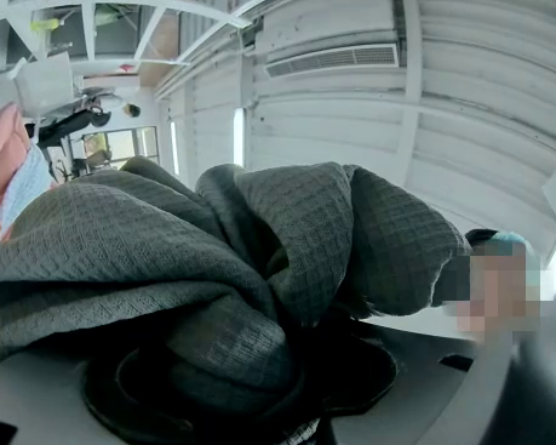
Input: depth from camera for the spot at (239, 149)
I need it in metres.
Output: 2.18 metres.
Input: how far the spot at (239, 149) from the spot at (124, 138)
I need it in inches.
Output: 186 inches.
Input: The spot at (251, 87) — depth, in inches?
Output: 87 inches.
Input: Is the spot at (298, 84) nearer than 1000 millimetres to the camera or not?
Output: Nope.
